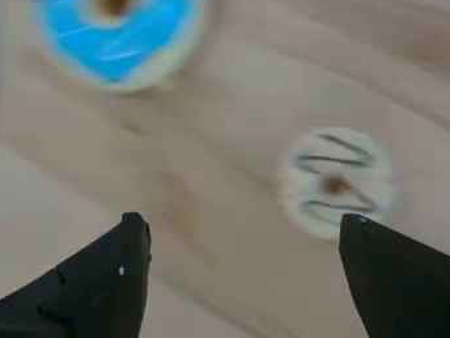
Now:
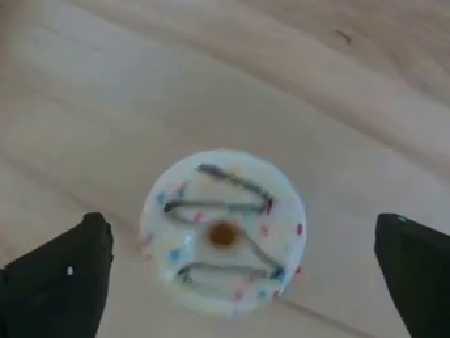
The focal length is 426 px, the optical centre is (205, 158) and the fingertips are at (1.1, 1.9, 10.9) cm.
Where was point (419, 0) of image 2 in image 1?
out of view
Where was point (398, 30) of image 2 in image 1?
out of view
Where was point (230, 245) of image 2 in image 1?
[338, 190]
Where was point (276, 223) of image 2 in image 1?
[373, 174]
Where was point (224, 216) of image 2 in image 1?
[334, 171]
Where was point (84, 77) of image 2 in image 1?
[248, 82]
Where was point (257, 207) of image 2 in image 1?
[359, 160]
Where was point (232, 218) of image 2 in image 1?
[340, 173]
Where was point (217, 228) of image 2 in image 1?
[329, 180]
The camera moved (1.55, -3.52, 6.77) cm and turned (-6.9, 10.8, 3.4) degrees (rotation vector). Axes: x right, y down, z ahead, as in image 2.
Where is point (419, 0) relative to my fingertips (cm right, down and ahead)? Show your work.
In image 1: out of view, so can't triangulate
Estimated depth ≈ 11.8 cm
Right of the camera = (x - centre x) · depth / focal length = (419 - 205) · 11.8 / 426 = 5.9 cm
Down from the camera = (y - centre y) · depth / focal length = (0 - 158) · 11.8 / 426 = -4.4 cm
From the fingertips = (right, down, depth) - fingertips = (5.9, -4.4, 11.8) - (1.1, 1.9, 10.9) = (4.8, -6.3, 0.9) cm
Between the fingers? no
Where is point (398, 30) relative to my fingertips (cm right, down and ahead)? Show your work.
In image 1: out of view, so can't triangulate
Estimated depth ≈ 12.0 cm
Right of the camera = (x - centre x) · depth / focal length = (398 - 205) · 12.0 / 426 = 5.4 cm
Down from the camera = (y - centre y) · depth / focal length = (30 - 158) · 12.0 / 426 = -3.6 cm
From the fingertips = (right, down, depth) - fingertips = (5.4, -3.6, 12.0) - (1.1, 1.9, 10.9) = (4.3, -5.5, 1.1) cm
Between the fingers? no
